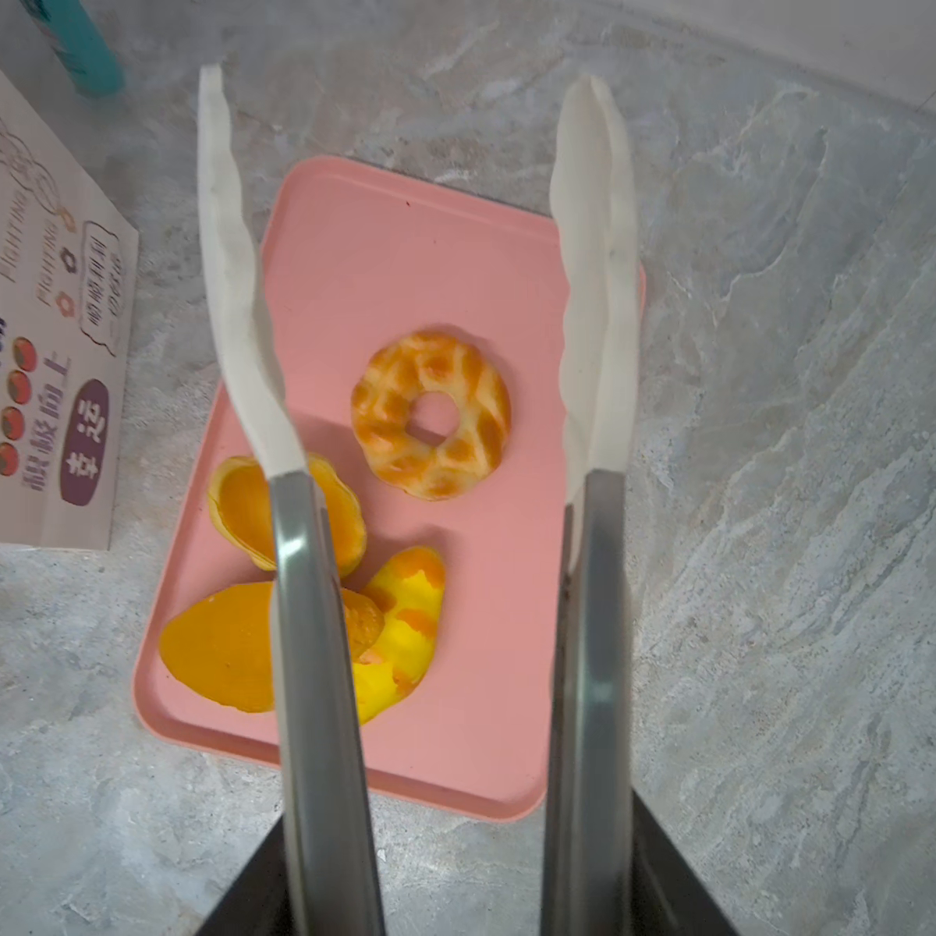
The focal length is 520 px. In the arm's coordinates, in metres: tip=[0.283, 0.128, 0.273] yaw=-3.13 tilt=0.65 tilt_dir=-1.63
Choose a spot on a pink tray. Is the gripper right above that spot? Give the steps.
Pink tray: at (472, 243)
Where the gripper would land: (435, 665)
Gap right in the picture ≈ 0.024 m
Gap up in the picture ≈ 0.278 m
Picture right, in the arm's axes = (cos(yaw), sin(yaw)) = (cos(-3.13), sin(-3.13)) = (-1.000, -0.012)
Picture up, in the arm's axes = (-sin(yaw), cos(yaw)) = (0.012, -1.000)
Move = gap right * picture right + gap up * picture up = 0.024 * (-1.000, -0.012) + 0.278 * (0.012, -1.000) = (-0.021, -0.278) m
Target = tip + move = (0.283, 0.128) + (-0.021, -0.278) = (0.262, -0.150) m
Length of the move = sqrt((-0.021)^2 + (-0.278)^2) = 0.279 m
Lined up (within 0.02 m)? 0.279 >= 0.02, so no
